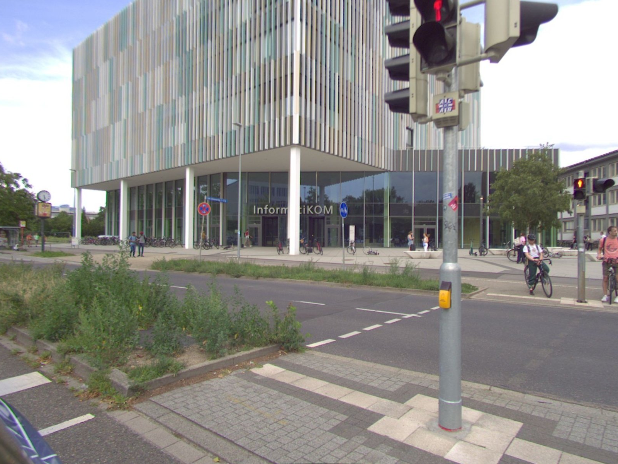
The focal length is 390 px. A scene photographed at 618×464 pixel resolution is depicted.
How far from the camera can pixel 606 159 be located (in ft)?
150

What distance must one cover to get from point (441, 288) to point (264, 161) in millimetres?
26814

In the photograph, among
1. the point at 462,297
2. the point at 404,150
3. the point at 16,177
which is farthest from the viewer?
the point at 16,177

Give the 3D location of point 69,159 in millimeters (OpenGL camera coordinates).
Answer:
(-34754, 10223, -57519)

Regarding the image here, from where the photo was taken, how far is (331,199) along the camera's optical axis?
4033 centimetres

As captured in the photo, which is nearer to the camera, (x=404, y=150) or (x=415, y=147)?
(x=404, y=150)

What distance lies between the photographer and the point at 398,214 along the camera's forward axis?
39.5m

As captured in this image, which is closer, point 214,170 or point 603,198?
point 214,170

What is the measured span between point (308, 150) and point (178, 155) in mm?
15186

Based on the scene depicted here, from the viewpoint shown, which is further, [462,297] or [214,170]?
[214,170]

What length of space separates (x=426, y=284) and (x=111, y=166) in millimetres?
47630

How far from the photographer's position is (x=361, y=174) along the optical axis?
138ft

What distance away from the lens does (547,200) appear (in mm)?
18485

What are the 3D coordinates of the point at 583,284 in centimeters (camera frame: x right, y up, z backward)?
(854, -157, -1167)

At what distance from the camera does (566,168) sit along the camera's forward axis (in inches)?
768

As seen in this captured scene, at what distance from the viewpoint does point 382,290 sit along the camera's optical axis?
11.8 meters

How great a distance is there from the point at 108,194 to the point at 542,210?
60.3 meters

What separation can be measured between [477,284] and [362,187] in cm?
2902

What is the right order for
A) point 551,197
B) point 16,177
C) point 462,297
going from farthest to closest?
point 16,177, point 551,197, point 462,297

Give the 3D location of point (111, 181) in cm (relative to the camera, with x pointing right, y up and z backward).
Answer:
(-2438, 610, -4874)

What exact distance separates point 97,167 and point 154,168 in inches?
590

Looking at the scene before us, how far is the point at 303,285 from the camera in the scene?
42.0 feet

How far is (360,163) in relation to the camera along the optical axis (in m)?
35.9
